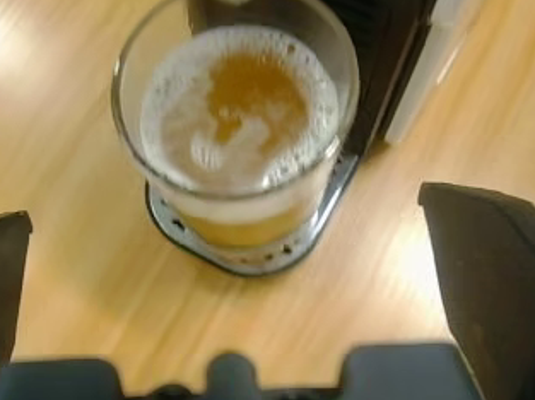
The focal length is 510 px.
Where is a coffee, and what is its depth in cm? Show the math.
Pixel: (238, 105)
Opposite edges: (164, 175), (334, 86)
Size in the image = sqrt((334 - 164)^2 + (175 - 86)^2) = 192 px
Real size ≈ 5.6 cm
Depth = focal length * real size / size in the image = 510 * 5.6 / 192 = 14.9 cm
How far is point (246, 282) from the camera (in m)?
0.24
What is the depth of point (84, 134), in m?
0.27
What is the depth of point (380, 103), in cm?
18.7
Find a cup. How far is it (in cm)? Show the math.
Pixel: (258, 216)
Opposite edges: (119, 63), (340, 150)
Size in the image = sqrt((340 - 119)^2 + (150 - 63)^2) = 238 px
Real size ≈ 6.9 cm
Depth = focal length * real size / size in the image = 510 * 6.9 / 238 = 14.8 cm
